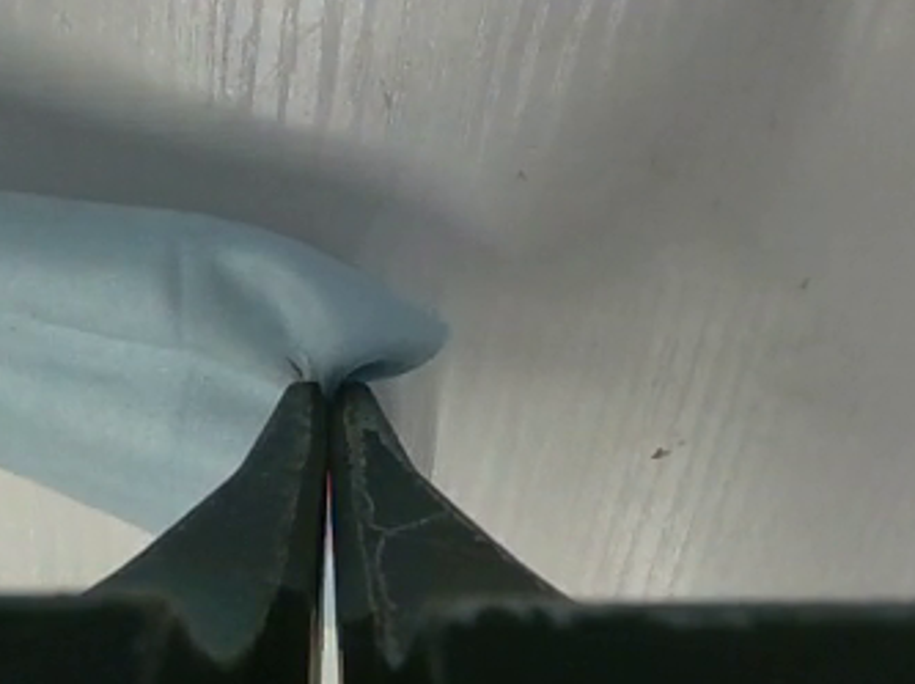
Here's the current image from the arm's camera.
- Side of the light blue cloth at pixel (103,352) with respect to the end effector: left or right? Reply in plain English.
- Aligning the TCP with the light blue cloth at pixel (103,352) requires a shift to the left.
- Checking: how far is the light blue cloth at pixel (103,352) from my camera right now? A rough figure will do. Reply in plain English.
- The distance between the lens and the light blue cloth at pixel (103,352) is 6 in.
